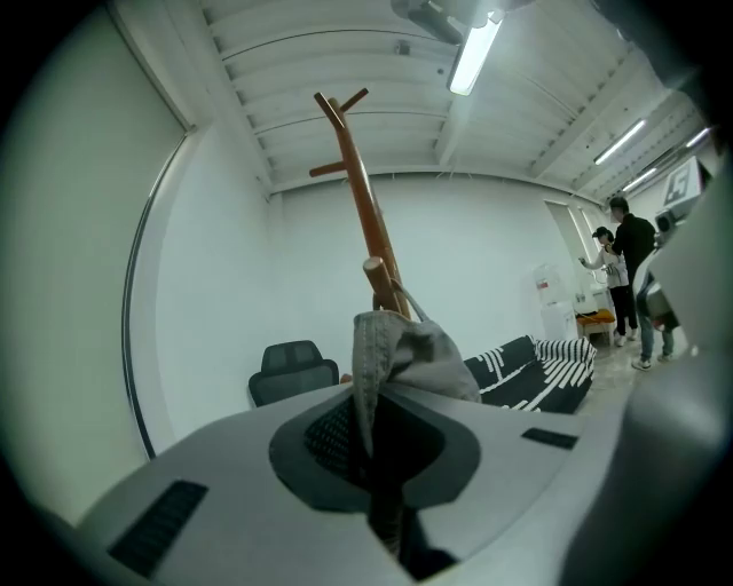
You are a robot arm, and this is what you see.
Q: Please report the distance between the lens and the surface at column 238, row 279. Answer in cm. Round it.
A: 105 cm
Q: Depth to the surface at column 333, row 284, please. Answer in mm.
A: 1681 mm
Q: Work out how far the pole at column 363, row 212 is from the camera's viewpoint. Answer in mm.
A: 236 mm
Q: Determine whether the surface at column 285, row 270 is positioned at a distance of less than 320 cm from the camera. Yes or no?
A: yes
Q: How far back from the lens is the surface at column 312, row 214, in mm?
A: 1834 mm
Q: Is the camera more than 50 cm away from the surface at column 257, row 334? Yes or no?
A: yes
